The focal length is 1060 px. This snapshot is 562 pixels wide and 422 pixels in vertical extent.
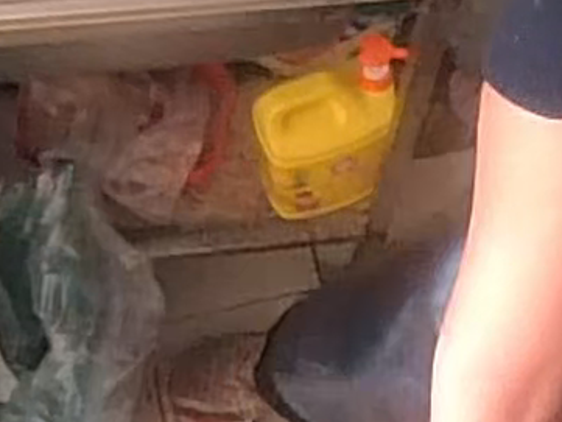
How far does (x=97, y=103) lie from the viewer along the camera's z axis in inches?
45.03

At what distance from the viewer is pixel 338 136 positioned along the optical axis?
3.478ft

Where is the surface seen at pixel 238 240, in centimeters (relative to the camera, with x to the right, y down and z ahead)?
(-4.7, 3.3, 122.7)

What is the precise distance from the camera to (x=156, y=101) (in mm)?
1145

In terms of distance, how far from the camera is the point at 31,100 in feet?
3.69

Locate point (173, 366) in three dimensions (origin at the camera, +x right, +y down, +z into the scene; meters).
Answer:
(-0.137, 0.199, 1.399)

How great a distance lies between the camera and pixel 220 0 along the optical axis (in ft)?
2.49

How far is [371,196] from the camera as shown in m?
1.19

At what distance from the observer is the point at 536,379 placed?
460 millimetres

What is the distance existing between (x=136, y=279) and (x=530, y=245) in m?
0.66

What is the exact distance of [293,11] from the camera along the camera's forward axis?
0.75 m

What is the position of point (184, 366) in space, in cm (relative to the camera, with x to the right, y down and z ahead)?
(-12.1, 19.5, 136.7)

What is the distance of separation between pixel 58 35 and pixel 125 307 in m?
0.35

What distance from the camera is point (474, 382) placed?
45.9 cm
